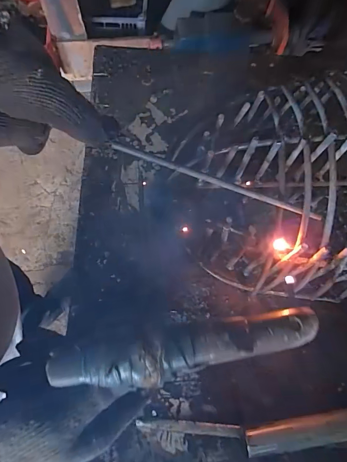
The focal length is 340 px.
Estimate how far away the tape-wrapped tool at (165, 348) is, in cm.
21.1
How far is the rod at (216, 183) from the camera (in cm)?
25.1
